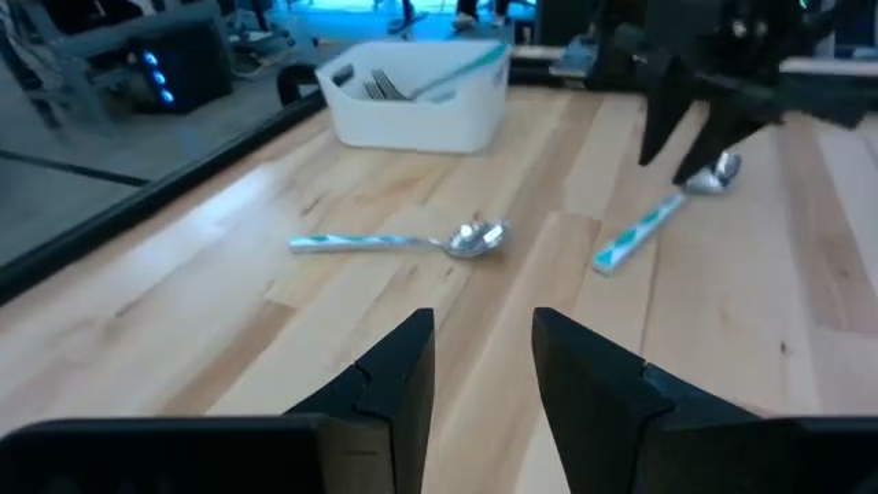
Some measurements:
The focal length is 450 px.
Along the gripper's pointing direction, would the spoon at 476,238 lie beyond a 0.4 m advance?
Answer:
no
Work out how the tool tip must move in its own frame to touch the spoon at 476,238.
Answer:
right: 0.015 m, down: 0.052 m and forward: 0.229 m
